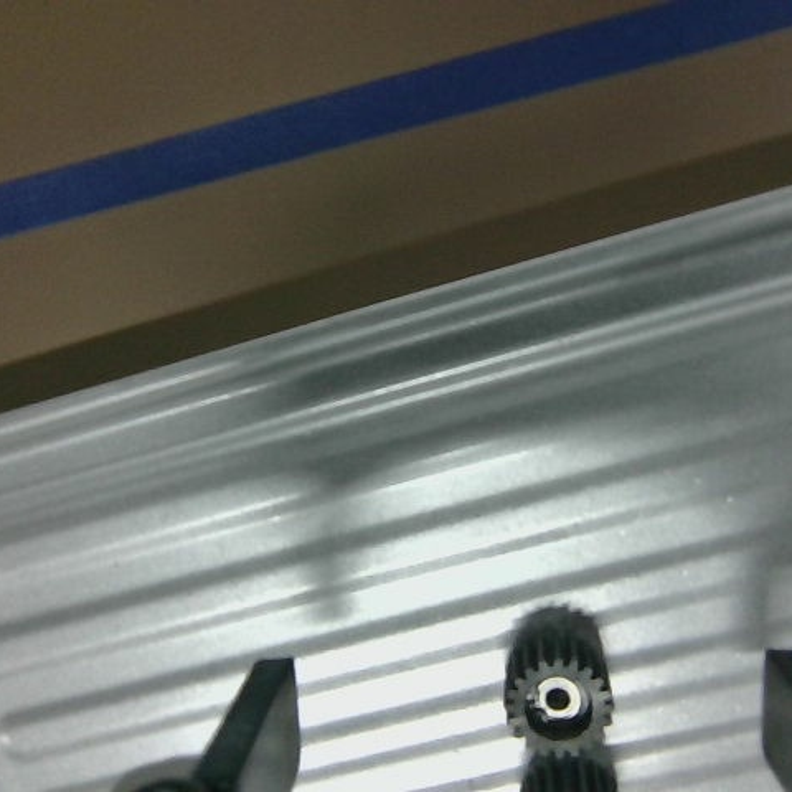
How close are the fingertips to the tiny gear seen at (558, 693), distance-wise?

Looks like 8mm.

